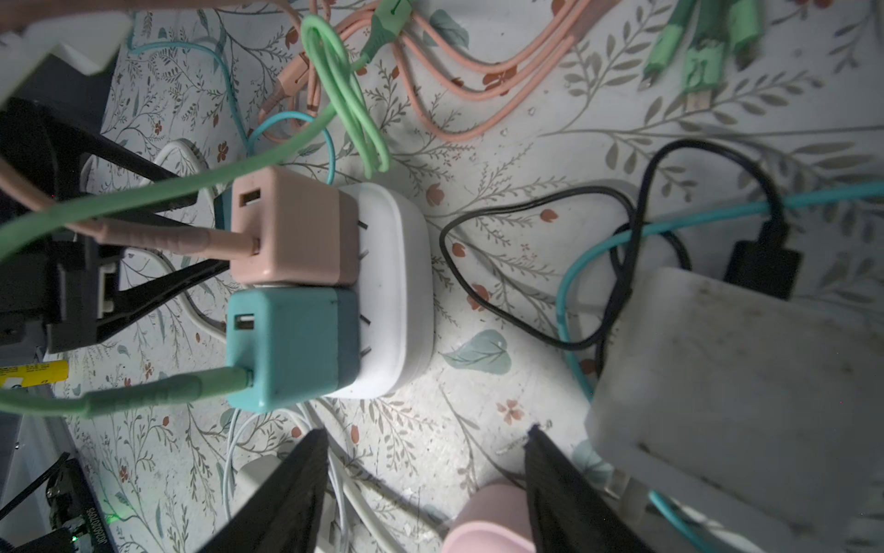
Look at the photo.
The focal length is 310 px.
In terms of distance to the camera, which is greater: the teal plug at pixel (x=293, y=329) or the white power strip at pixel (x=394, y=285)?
The white power strip
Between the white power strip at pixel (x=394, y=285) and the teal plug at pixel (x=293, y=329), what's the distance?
1.8 inches
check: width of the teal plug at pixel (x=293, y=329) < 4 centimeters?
No
